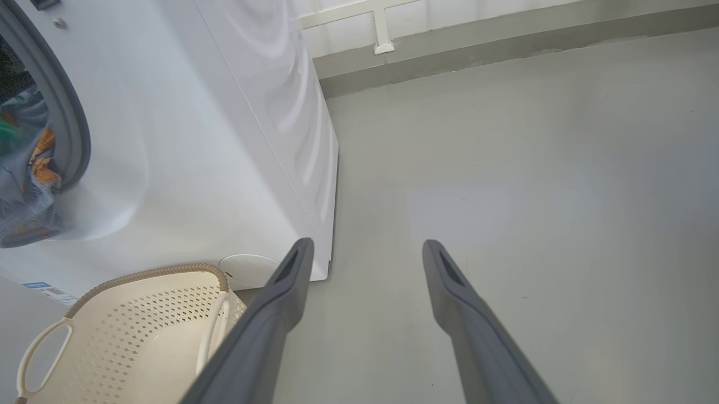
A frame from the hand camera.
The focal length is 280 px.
What distance is the basket near (140, 276) from the camera at, in centimeters? Roughly is fine. Spell it out.
Answer: Forty centimetres
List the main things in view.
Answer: washing machine, clothes, basket, floor, white railing, gripper fingers
Judging from the image, how far is the point near (505, 34) from the basket near (140, 276), in centimeters? Roughly is fine. Spell it out.
Answer: Ninety-nine centimetres
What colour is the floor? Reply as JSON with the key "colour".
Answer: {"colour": "grey"}
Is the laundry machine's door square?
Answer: No, the door opening is round.
